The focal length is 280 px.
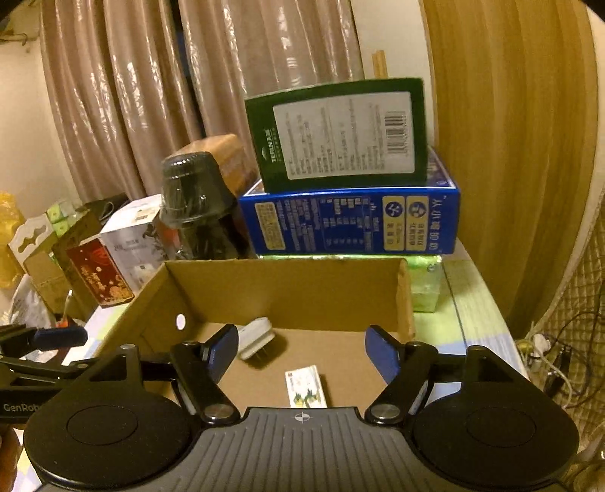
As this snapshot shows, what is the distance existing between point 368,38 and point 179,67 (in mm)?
868

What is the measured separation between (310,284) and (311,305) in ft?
0.12

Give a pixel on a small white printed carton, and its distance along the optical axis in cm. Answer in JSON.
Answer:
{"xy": [306, 386], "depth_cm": 30.0}

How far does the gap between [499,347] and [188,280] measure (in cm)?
45.3

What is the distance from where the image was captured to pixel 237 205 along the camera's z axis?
387mm

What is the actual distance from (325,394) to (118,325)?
0.27 meters

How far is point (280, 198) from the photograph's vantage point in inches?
13.68

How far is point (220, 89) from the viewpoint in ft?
3.73

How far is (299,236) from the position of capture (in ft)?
1.23

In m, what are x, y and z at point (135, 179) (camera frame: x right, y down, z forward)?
(-0.919, -0.453, 1.330)

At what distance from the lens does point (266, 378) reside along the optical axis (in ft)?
1.15

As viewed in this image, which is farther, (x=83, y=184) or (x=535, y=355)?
(x=83, y=184)

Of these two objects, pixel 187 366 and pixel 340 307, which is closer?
pixel 187 366

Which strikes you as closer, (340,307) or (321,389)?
(321,389)

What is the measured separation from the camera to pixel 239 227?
0.43m

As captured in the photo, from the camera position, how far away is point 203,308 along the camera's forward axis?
0.43 meters

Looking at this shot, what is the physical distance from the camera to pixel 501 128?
407mm

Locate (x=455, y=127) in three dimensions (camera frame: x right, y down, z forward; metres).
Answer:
(0.285, -0.247, 0.426)
